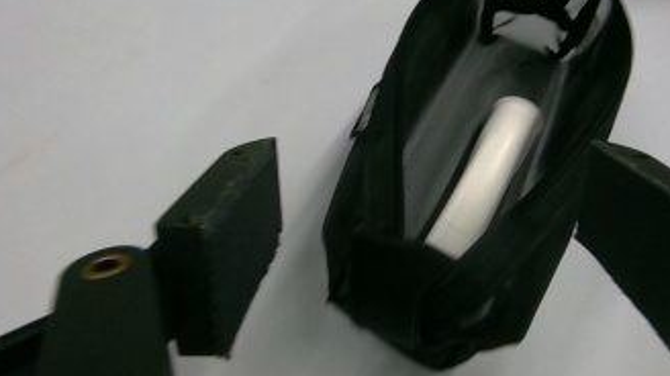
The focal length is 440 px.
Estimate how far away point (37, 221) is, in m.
0.191
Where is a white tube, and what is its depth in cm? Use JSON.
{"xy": [513, 127], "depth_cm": 23.0}
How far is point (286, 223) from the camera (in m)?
0.199
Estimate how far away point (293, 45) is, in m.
0.270
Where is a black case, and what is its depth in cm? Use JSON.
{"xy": [499, 39], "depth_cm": 28.3}
